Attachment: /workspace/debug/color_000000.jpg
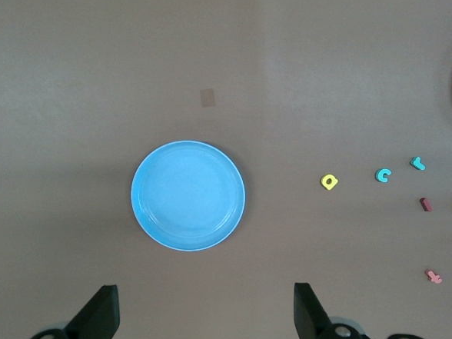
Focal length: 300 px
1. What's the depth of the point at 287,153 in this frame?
21.0 inches.
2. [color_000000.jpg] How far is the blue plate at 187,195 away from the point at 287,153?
7.6 inches.
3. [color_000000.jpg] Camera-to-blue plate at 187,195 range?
21.0 inches.
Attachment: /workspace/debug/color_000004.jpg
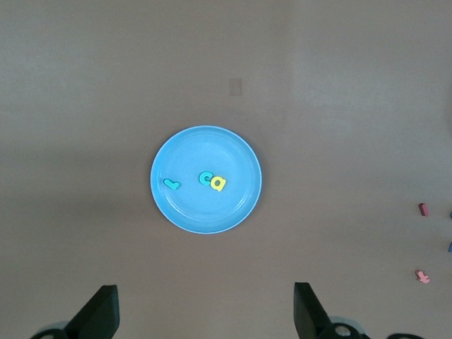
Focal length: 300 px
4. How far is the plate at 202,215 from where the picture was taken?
22.0 inches.
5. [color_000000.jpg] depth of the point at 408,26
19.9 inches.
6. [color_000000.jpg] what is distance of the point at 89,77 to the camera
20.0 inches.
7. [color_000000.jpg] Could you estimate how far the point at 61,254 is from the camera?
21.7 inches.
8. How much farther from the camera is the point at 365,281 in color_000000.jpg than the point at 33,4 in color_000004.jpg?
3.2 inches.
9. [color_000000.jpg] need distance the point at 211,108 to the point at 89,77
8.4 inches.
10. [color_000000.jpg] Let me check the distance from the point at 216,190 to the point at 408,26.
16.9 inches.
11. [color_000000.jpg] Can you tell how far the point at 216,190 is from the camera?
21.0 inches.
